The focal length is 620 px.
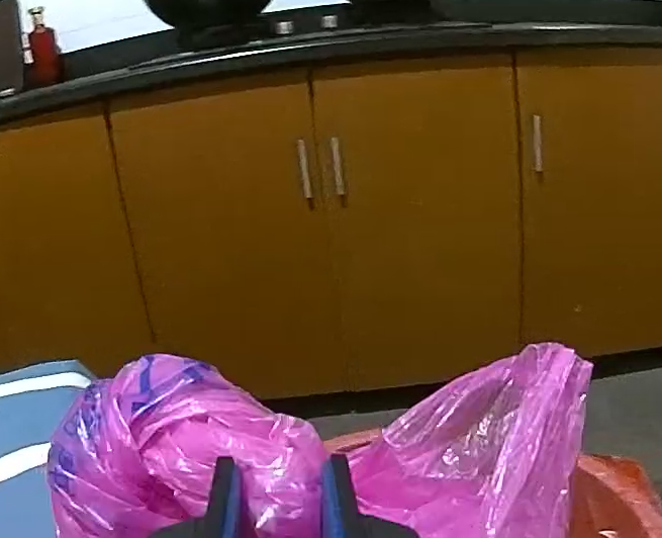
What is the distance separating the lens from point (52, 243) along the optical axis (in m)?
1.158

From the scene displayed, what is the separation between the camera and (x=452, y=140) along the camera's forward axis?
1123 millimetres

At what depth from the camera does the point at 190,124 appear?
1.098 m

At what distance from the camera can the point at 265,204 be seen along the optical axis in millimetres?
1154

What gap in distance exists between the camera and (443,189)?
115.3 centimetres

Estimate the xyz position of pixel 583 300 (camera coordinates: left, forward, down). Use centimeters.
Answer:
(-53.8, 124.5, 5.9)

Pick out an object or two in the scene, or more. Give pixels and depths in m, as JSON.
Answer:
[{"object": "crumpled pink plastic bag", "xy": [185, 464], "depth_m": 0.117}]

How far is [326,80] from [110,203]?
46.9cm

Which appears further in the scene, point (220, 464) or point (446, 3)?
point (446, 3)

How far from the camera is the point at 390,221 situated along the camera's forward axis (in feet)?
3.847

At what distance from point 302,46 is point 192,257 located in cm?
45.2

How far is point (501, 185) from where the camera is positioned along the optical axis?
115.2 cm

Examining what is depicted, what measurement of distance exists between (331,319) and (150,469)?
112.3cm

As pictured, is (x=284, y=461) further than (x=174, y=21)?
No

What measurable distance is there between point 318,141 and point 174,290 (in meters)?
0.407

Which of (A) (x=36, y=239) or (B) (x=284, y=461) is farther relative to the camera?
(A) (x=36, y=239)

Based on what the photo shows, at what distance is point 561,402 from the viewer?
143mm

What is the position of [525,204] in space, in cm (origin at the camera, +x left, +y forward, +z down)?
(-37.7, 116.7, -12.8)
